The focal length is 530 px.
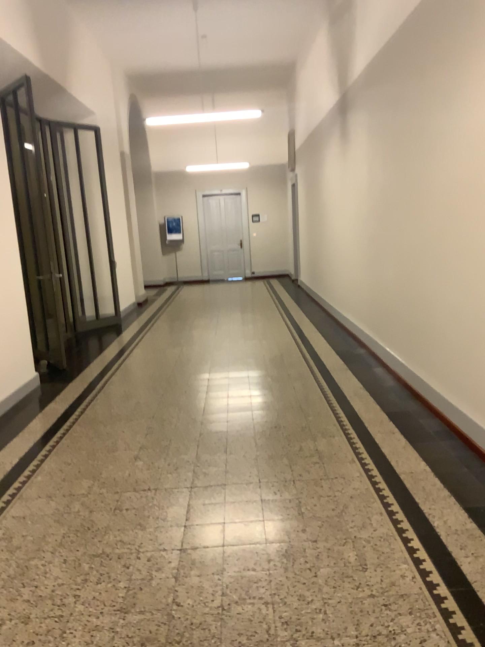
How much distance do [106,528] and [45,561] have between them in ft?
1.09

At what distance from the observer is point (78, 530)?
271 cm

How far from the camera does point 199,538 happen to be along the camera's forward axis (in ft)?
8.47

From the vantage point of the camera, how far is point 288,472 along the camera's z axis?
3.22 metres

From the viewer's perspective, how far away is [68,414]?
459 cm

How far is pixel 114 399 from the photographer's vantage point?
16.0 feet

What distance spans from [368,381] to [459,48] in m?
2.71

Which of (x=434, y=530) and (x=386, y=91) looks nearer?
(x=434, y=530)

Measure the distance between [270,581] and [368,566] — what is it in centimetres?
43

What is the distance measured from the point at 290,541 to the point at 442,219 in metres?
2.35

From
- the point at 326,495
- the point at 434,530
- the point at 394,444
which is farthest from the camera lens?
the point at 394,444

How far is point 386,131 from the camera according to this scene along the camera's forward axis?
4.84 metres

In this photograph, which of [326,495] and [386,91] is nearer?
[326,495]

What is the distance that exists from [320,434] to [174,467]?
107 cm

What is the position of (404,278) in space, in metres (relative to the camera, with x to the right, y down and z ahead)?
(1.38, -0.33, 4.52)

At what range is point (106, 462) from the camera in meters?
3.49

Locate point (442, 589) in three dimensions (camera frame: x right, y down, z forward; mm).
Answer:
(795, 1079, 2115)

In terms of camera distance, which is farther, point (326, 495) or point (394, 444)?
point (394, 444)

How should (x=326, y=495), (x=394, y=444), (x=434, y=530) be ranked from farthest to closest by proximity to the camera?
1. (x=394, y=444)
2. (x=326, y=495)
3. (x=434, y=530)

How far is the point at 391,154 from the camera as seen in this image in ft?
15.5

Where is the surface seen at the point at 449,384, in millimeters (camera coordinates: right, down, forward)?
(1442, 469, 3697)

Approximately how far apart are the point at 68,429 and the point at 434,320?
289 centimetres

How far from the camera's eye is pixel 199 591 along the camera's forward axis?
221 centimetres
